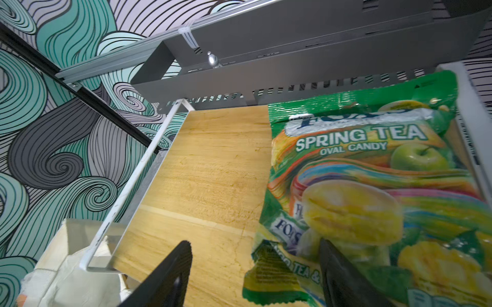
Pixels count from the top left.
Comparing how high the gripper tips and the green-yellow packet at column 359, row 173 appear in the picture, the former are lower.
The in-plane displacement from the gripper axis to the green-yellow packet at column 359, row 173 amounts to 6 centimetres to the right and 3 centimetres up.
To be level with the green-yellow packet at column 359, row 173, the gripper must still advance 2 centimetres.
